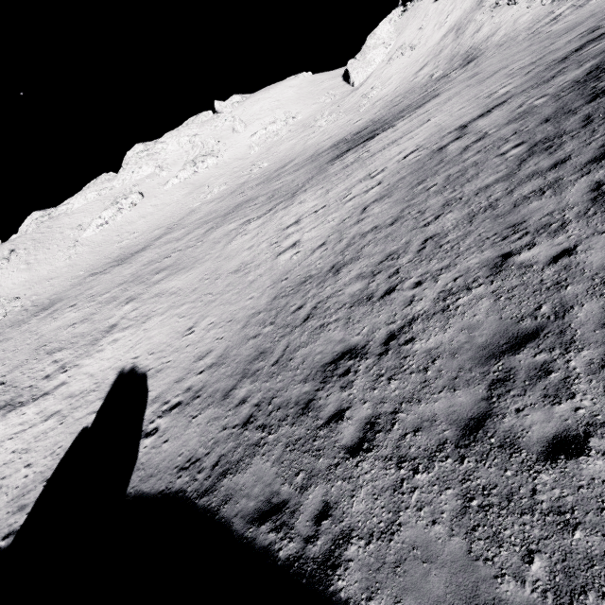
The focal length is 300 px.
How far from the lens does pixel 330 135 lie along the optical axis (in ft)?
144

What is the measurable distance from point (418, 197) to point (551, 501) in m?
11.4

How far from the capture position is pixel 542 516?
3777mm

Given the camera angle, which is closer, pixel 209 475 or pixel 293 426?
pixel 293 426

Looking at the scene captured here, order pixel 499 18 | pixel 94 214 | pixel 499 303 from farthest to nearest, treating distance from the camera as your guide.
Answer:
pixel 94 214
pixel 499 18
pixel 499 303

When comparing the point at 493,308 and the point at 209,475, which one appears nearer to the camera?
the point at 493,308

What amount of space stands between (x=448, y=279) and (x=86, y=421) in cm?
1801

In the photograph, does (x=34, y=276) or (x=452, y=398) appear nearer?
(x=452, y=398)

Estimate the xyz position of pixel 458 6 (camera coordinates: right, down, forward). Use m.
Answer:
(22.83, -43.50, 44.41)

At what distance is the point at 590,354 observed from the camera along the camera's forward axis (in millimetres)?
4727

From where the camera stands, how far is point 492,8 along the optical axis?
37969 mm

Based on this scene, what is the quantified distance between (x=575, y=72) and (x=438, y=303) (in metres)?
13.1

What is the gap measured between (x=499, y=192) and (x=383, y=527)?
9701 mm

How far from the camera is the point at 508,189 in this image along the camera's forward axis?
9.26 metres

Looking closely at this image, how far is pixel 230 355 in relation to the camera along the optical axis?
1305 cm

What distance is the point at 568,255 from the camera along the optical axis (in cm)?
627

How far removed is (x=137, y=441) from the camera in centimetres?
1211

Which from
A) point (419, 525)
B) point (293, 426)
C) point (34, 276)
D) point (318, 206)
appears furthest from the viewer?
point (34, 276)

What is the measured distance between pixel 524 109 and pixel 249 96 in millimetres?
72690

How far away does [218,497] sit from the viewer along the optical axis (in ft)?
24.8

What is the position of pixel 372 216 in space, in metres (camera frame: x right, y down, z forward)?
(3.29, -4.05, 14.15)

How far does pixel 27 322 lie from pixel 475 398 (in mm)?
42507

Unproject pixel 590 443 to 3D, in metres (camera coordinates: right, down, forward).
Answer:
(3.79, 1.86, 3.98)
